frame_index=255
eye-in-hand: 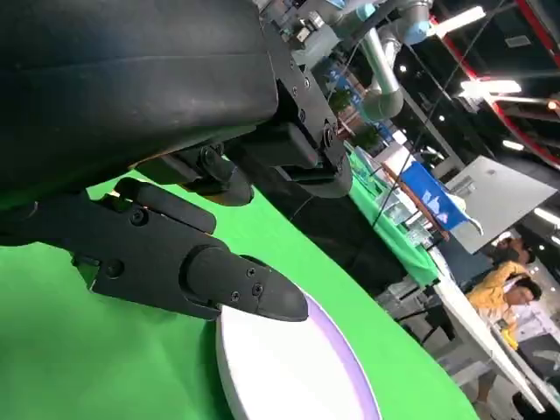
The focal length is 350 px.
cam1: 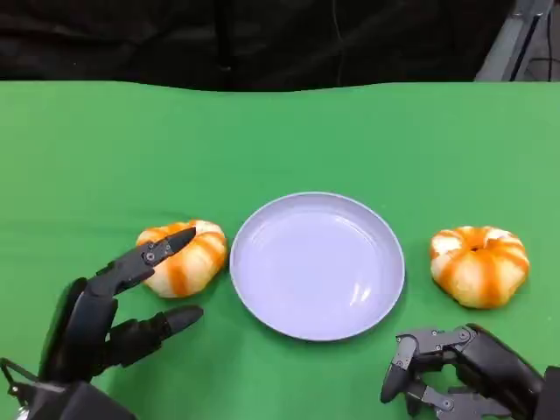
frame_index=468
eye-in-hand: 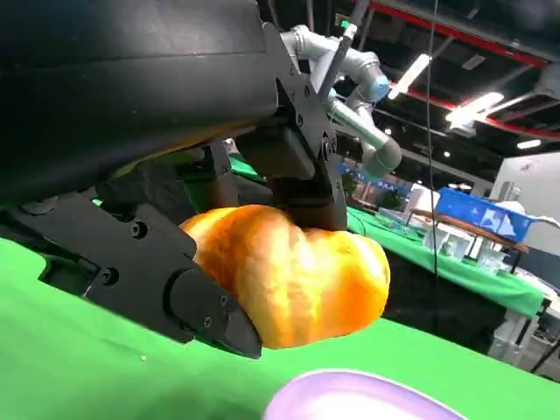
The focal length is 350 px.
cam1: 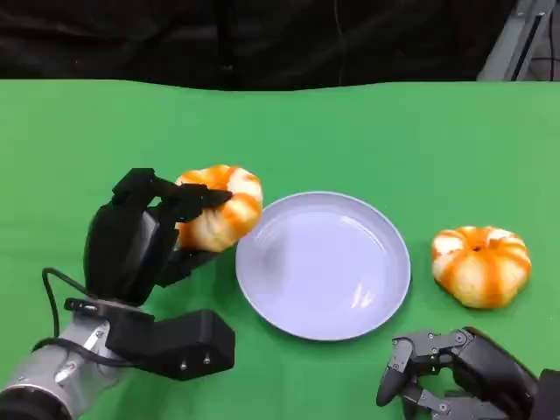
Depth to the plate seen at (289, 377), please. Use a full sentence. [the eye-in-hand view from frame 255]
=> The plate seen at (289, 377) is at a depth of 11.3 inches.
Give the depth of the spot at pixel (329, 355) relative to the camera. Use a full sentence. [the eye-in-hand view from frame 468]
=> Relative to the camera, the spot at pixel (329, 355) sits at a depth of 12.5 inches.
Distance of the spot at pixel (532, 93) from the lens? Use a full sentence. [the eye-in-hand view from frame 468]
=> Looking through the camera, the spot at pixel (532, 93) is about 173.5 inches away.
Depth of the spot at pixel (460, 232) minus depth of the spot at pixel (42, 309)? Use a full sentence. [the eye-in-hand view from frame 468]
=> From the viewpoint, the spot at pixel (460, 232) is farther than the spot at pixel (42, 309) by approximately 26.4 inches.
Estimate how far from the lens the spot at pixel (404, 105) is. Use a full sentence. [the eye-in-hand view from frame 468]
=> Seen from the camera, the spot at pixel (404, 105) lies at a depth of 224.8 inches.
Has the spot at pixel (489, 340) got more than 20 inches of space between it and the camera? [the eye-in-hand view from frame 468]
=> yes
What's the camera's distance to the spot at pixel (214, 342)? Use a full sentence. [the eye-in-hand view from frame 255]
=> The camera is separated from the spot at pixel (214, 342) by 10.0 inches.
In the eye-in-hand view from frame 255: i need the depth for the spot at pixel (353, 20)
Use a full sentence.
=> Relative to the camera, the spot at pixel (353, 20) sits at a depth of 54.0 inches.
